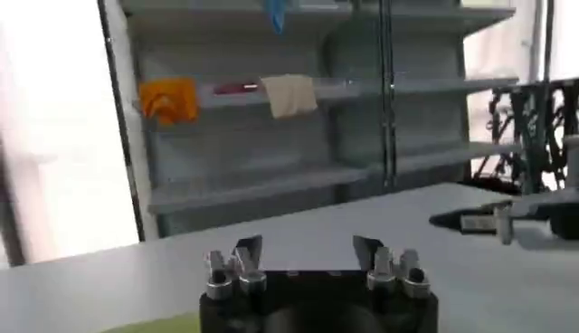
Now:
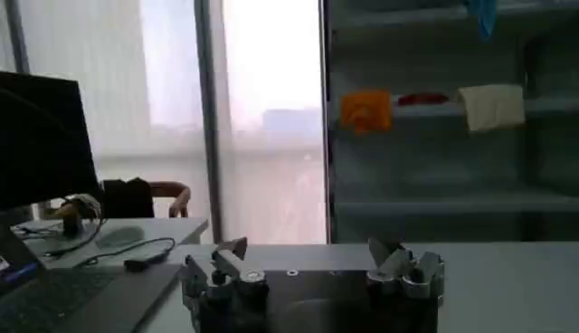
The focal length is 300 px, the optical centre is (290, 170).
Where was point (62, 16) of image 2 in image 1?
out of view
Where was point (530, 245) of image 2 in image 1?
[288, 216]
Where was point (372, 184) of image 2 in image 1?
[199, 177]
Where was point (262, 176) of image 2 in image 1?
[75, 181]
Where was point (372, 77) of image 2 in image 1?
[188, 66]
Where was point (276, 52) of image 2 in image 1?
[73, 34]
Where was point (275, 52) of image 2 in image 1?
[72, 32]
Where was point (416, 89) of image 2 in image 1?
[234, 79]
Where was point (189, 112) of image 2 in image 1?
out of view
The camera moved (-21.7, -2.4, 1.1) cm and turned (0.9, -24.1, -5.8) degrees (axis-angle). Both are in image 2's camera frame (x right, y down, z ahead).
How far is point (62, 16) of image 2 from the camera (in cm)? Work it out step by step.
In image 1: out of view, so can't triangulate
Depth ~ 183.5 cm
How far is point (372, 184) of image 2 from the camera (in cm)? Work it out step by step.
In image 1: (199, 177)
Lens distortion: small
Without the rotation = (199, 177) rotated by (-0.9, 24.1, 5.8) degrees = (327, 179)
Parallax in x = 327 - 372 = -45 px
Pixels from centre = 327 - 290 = 37 px
Depth = (focal length * move right - pixels from centre * move ahead) / parallax = (300 * (-21.7) - 37 * 1.1) / (-45) = (-6510 - 40.7) / (-45) = -6550.7 / (-45) = 145.6 cm
